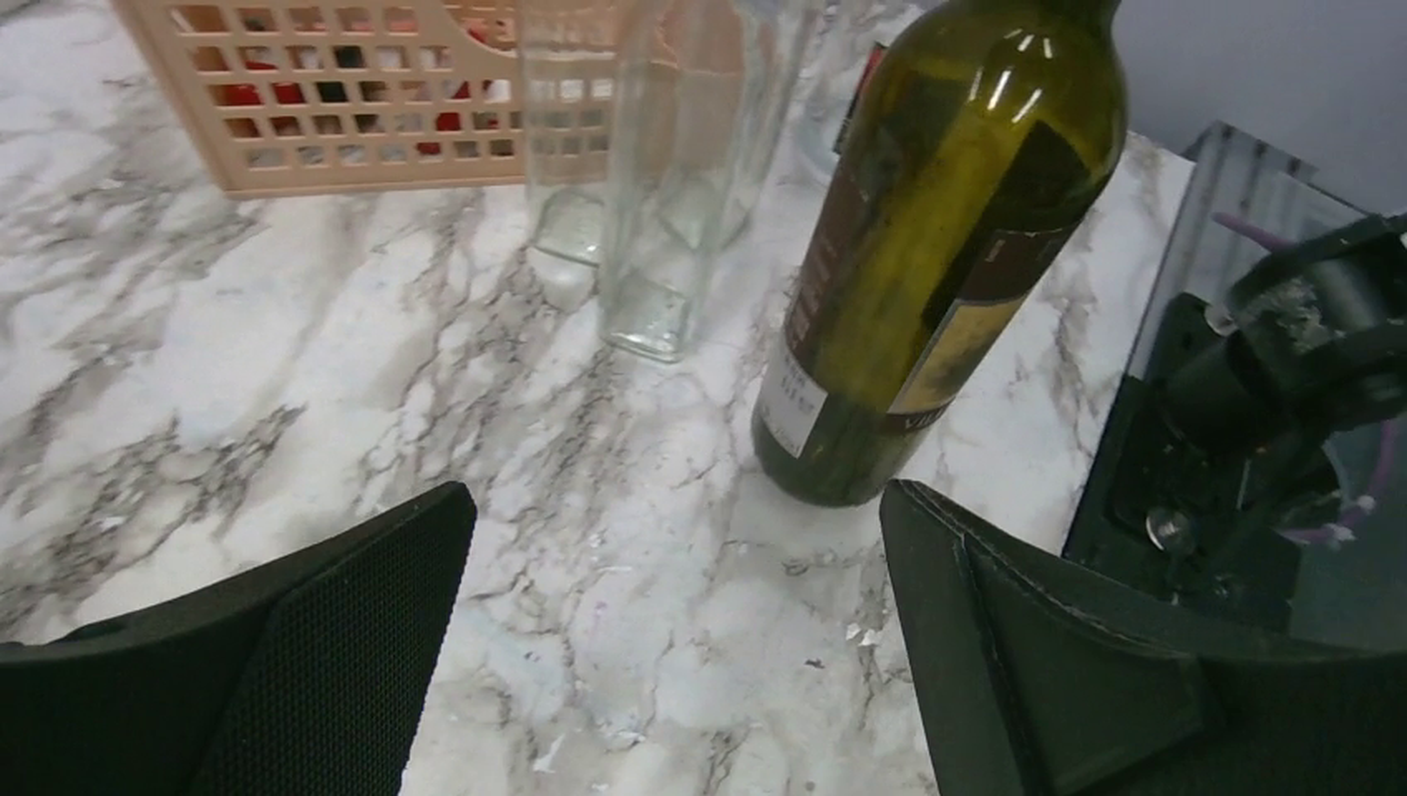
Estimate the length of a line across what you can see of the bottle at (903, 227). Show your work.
Physical size ~ 7.0 cm
Opposite edges: (827, 197), (1038, 281)
Size in pixels = sqrt((1038 - 827)**2 + (281 - 197)**2) = 227 px
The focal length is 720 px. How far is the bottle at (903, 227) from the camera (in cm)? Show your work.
Distance = focal length * physical size / size in pixels = 720 * 7.0 / 227 = 22.2 cm
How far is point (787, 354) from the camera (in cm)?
28.7
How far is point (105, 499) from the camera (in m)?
0.324
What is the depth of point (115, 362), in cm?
35.4
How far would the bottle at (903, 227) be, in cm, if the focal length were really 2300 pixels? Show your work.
Distance = focal length * physical size / size in pixels = 2300 * 7.0 / 227 = 70.9 cm
